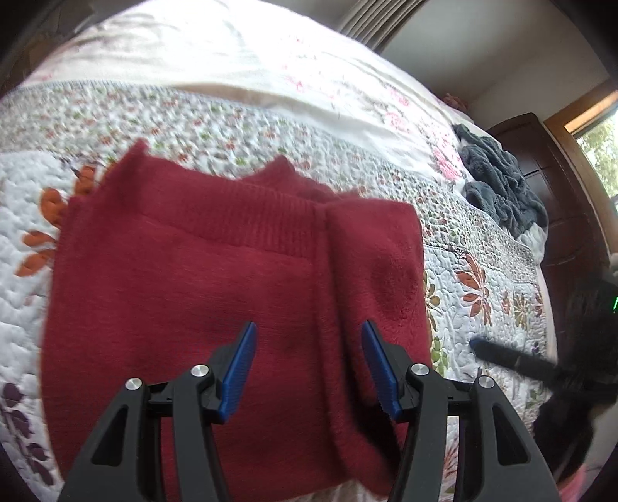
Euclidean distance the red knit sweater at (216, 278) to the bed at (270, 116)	10.2 inches
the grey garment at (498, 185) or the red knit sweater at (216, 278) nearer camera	the red knit sweater
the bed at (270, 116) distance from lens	11.6 inches
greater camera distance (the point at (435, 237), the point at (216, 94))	the point at (435, 237)
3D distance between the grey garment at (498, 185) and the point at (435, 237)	23.7 inches
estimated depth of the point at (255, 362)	6.1 inches
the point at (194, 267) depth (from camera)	6.4 inches
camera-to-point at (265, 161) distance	10.2 inches
